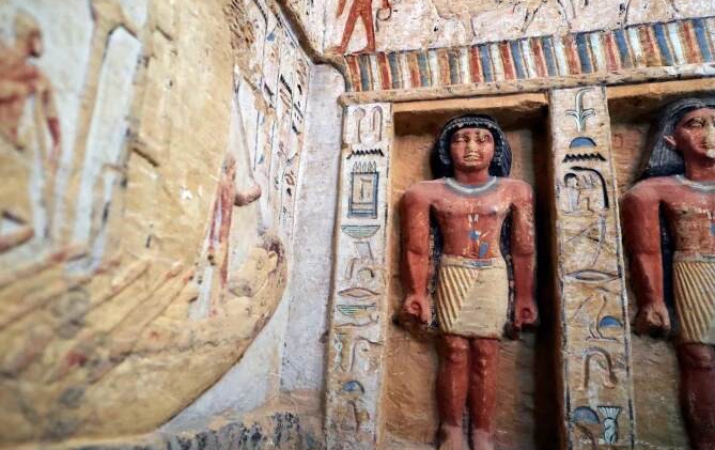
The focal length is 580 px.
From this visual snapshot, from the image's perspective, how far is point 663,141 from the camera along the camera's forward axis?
342 centimetres

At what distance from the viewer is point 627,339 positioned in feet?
9.97

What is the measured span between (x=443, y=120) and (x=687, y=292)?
5.39 feet

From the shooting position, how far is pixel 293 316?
3.36 metres

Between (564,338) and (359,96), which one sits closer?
(564,338)

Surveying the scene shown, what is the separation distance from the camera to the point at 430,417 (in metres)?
3.31

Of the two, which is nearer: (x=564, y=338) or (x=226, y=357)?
(x=226, y=357)

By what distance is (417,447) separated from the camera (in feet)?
10.6

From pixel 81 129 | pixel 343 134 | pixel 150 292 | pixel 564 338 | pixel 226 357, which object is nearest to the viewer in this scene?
pixel 81 129

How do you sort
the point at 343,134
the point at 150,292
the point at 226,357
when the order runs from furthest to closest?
the point at 343,134, the point at 226,357, the point at 150,292

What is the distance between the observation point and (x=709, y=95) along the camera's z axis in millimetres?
3379

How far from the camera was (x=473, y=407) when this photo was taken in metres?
3.21

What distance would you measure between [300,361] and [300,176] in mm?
1117

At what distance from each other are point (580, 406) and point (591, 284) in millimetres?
615

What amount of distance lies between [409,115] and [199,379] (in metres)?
2.18

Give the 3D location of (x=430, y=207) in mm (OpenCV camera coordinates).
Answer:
(421, -104, 3480)

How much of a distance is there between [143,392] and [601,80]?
296 cm

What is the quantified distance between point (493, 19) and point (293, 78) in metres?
1.36

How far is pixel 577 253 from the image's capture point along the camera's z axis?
3.21 meters

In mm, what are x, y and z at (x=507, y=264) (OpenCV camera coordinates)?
(839, 221, 3394)

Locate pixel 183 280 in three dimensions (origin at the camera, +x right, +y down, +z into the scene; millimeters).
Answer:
(-659, 209, 2147)

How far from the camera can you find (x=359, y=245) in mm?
3405

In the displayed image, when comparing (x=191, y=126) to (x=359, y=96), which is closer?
(x=191, y=126)
